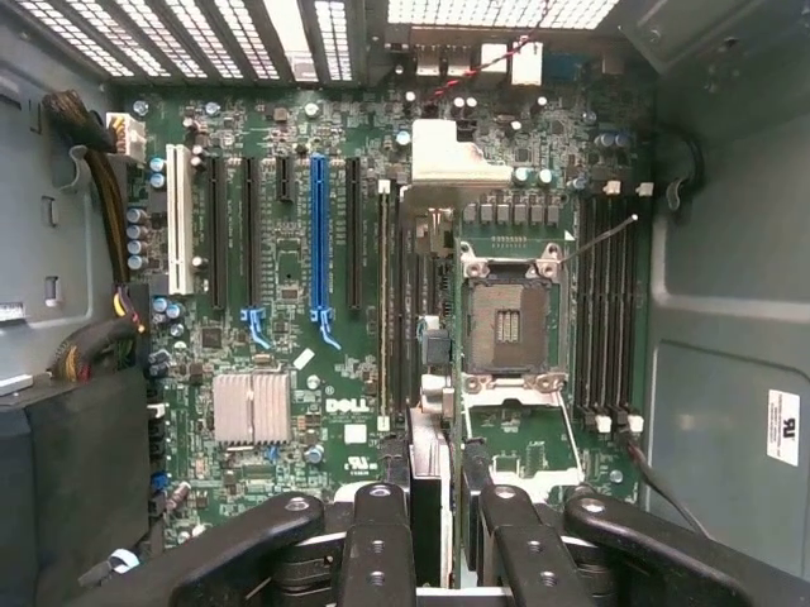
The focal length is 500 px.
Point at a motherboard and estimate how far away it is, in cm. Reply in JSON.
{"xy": [301, 291], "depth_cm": 30.4}
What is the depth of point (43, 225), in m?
0.234
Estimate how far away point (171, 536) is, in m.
0.308
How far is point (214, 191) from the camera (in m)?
0.290
